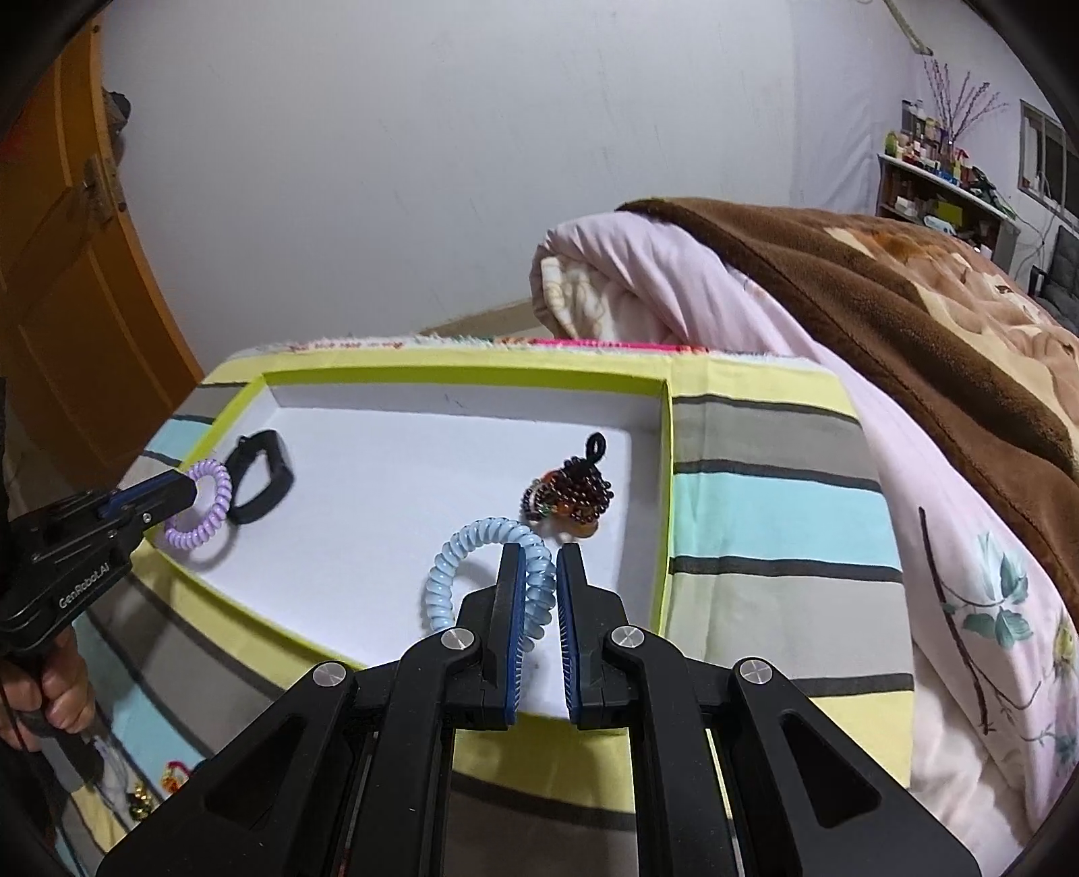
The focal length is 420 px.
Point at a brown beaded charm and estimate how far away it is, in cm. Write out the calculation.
Location: (574, 494)
Opposite edges: (557, 469), (597, 519)
Apparent size = sqrt((597 - 557)^2 + (519 - 469)^2) = 64 px
Real size: about 2.6 cm
Distance from the camera = focal length * real size / apparent size = 420 * 2.6 / 64 = 17.1 cm
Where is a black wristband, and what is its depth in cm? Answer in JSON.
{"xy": [249, 446], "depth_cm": 22.3}
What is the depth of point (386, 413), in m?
0.25
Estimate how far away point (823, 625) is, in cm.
12.3
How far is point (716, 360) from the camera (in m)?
0.24
